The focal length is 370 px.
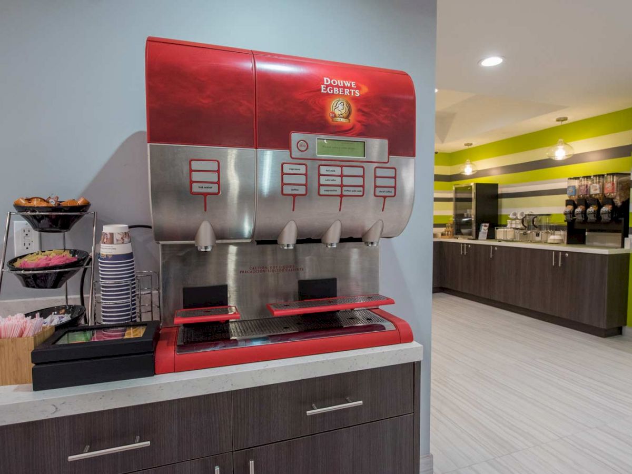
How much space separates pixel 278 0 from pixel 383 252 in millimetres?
1155

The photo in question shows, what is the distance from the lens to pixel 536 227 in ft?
17.1

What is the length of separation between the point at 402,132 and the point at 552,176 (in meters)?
4.92

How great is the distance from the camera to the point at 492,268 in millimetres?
5266

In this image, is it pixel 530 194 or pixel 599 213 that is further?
pixel 530 194

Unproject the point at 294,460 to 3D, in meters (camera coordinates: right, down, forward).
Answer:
(-0.06, 0.62, 1.04)

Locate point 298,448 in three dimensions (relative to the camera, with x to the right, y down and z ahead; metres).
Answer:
(-0.05, 0.59, 1.04)

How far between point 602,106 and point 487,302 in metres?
2.85

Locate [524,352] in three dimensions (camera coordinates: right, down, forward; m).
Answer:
(2.00, 1.10, 3.56)

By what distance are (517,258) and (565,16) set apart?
10.6 feet

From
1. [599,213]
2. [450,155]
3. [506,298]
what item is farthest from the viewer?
[450,155]

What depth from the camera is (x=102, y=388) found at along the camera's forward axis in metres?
0.88

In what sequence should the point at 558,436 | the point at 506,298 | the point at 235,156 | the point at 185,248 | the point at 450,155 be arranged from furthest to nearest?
the point at 450,155, the point at 506,298, the point at 558,436, the point at 185,248, the point at 235,156

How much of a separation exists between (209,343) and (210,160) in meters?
0.51

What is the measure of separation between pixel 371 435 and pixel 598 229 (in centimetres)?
453

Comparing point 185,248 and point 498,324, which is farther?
point 498,324

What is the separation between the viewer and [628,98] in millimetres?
3953

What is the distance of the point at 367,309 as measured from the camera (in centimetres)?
139

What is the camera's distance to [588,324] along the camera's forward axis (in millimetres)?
4109

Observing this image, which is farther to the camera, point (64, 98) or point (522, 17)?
point (522, 17)

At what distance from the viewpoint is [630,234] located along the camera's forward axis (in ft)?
13.3

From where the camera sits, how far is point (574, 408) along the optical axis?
2494 millimetres

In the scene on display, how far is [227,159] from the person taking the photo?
3.43 ft
